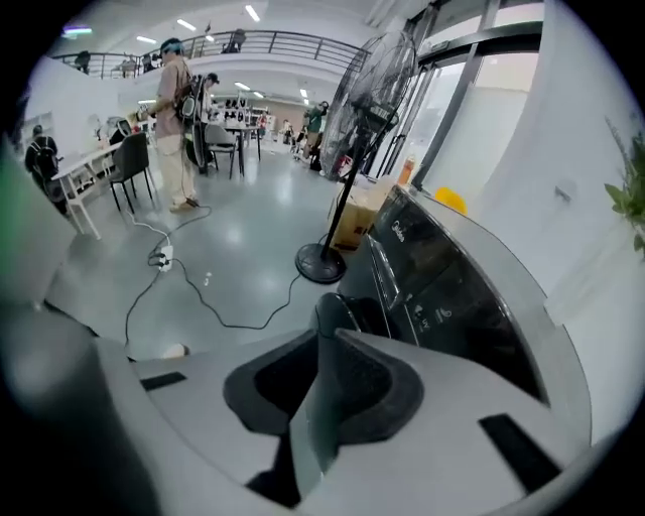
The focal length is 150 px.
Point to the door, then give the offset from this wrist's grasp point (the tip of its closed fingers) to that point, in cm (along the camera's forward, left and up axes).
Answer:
(435, 279), offset (2.6, -11.7, 3.0)

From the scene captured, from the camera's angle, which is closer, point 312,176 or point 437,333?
point 437,333

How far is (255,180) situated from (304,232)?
1.379 m

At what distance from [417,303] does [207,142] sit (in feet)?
8.334

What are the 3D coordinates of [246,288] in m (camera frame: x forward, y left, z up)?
(0.900, 0.509, -0.206)

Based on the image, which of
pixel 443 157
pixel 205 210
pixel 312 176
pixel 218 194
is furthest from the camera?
pixel 312 176

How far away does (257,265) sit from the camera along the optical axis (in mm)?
1047

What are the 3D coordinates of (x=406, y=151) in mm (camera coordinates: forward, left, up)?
(1675, -1085, 1414)

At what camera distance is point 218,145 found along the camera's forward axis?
155.7 cm

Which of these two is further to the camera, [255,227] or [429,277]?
[255,227]

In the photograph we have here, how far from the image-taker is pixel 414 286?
0.159m

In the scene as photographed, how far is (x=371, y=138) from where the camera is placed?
0.623 metres

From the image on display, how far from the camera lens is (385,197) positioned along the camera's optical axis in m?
1.190

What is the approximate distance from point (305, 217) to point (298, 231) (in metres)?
0.300

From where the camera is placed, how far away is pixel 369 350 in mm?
75

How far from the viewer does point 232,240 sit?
3.726 ft

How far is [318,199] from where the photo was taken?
6.957 feet

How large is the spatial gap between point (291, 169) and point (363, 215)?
246.6cm
